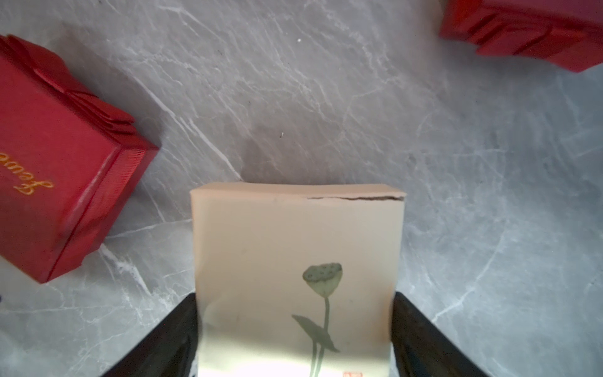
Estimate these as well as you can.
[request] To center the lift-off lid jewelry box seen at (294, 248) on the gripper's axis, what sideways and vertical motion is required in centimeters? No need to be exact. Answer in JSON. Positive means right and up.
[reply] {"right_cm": 0, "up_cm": 3}
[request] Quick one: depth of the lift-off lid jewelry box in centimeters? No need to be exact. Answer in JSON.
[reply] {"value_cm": 9}
